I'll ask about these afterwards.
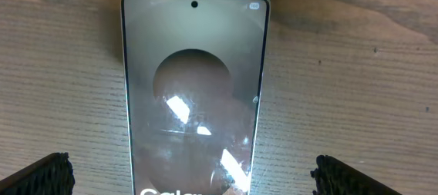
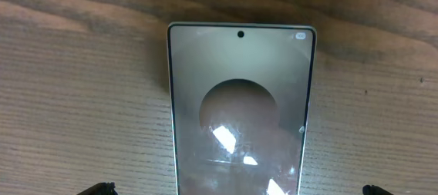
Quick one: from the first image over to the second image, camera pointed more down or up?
up
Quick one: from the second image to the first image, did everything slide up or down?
up
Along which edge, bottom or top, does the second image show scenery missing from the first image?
top
